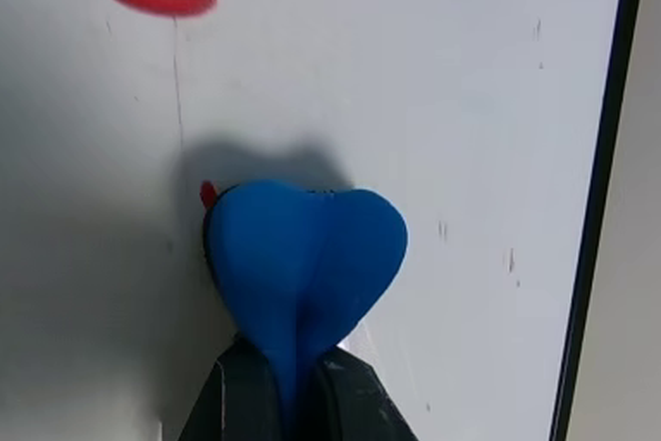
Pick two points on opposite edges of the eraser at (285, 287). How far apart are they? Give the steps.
Real span ≈ 3.0 cm
Edge pixels: (206, 237), (351, 330)
Span in pixels = √((351 − 206)² + (330 − 237)²) = 172 px
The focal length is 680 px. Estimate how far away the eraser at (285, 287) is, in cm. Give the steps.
Distance from the camera = focal length × real span ÷ span in pixels = 680 × 3.0 ÷ 172 = 11.9 cm
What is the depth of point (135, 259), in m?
0.127
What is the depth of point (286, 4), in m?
0.121
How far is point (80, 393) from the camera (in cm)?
13.1
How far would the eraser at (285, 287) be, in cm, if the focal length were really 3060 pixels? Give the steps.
Distance from the camera = focal length × real span ÷ span in pixels = 3060 × 3.0 ÷ 172 = 53.4 cm
